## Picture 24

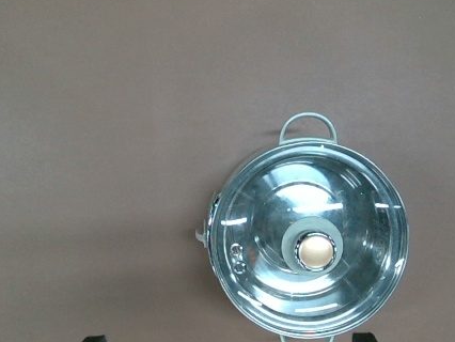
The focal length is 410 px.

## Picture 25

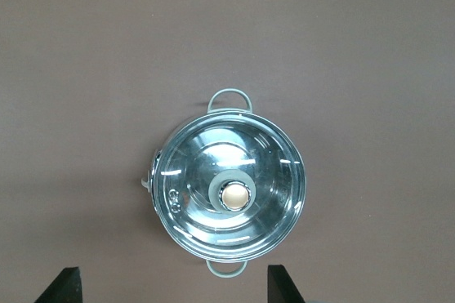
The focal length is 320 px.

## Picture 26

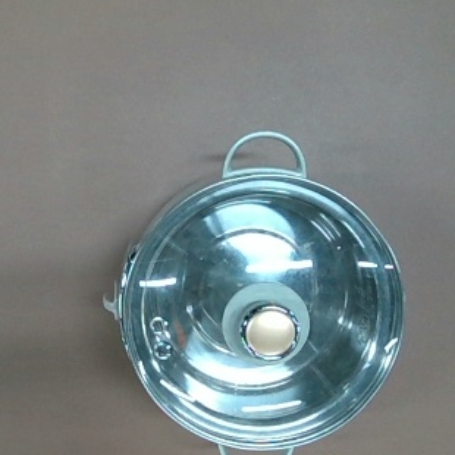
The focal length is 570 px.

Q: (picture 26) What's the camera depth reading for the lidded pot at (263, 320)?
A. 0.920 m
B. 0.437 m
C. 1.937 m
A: B
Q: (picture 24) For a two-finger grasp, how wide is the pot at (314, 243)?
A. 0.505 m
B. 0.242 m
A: B
